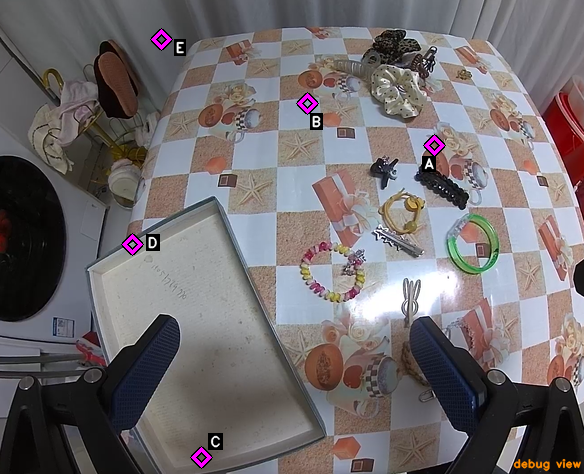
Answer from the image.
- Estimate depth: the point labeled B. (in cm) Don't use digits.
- forty centimetres
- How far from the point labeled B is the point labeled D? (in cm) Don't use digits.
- thirty-three centimetres
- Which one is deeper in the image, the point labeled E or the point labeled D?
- the point labeled E
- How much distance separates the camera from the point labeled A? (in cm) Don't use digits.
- thirty-five centimetres
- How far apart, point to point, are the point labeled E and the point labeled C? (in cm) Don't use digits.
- ninety-nine centimetres
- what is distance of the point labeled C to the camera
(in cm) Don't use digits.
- twenty-four centimetres
